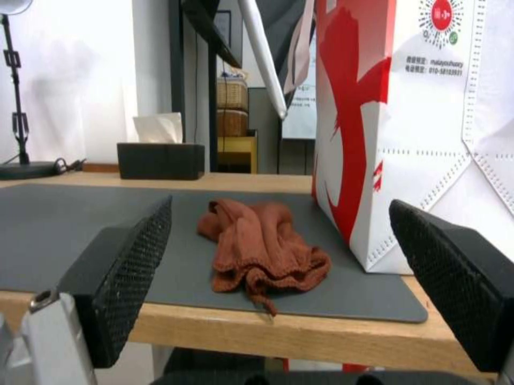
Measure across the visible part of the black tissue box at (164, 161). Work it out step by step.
Physical size ≈ 25.0 cm
Opposite edges: (118, 160), (204, 162)
Size in the image = √((204 - 118)² + (162 - 160)²) = 86 px
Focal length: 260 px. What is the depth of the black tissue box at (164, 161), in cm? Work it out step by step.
Depth = focal length × physical size / size in the image = 260 × 25.0 / 86 = 75.6 cm
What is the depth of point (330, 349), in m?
0.22
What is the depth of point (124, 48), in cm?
88.4
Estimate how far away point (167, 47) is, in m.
1.06
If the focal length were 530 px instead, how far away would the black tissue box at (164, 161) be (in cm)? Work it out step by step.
Depth = focal length × physical size / size in the image = 530 × 25.0 / 86 = 154.1 cm
